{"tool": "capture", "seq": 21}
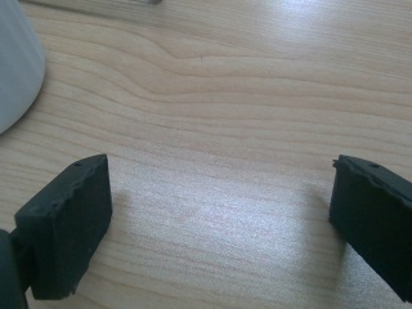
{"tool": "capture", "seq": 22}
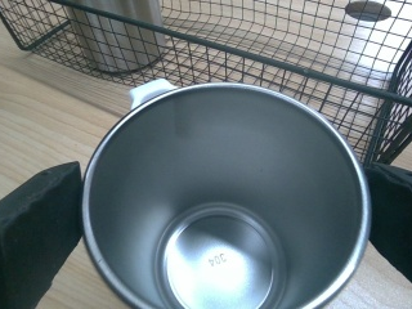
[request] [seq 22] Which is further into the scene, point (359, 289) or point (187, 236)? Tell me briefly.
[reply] Point (359, 289) sits farther back.
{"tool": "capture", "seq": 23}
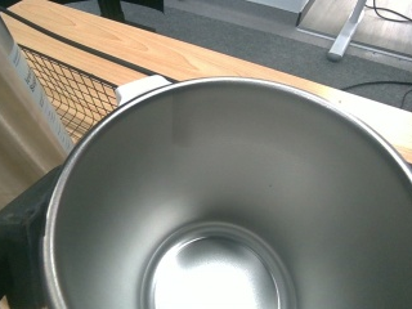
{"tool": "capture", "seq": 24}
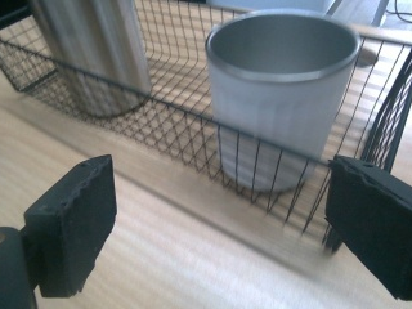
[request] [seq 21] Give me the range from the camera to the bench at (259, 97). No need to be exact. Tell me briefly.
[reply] About 5 inches.
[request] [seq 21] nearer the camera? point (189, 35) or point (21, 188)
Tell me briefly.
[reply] Point (21, 188) is nearer.
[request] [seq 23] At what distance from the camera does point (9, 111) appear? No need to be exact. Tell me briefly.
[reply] Depth: 6 inches.
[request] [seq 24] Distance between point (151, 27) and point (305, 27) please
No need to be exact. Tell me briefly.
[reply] Around 12 inches.
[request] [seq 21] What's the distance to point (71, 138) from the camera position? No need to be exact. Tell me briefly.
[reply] It's about 5 inches away.
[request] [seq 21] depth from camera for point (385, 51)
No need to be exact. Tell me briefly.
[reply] That's 6 inches.
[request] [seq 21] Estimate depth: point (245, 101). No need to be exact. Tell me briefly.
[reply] Its depth is about 5 inches.
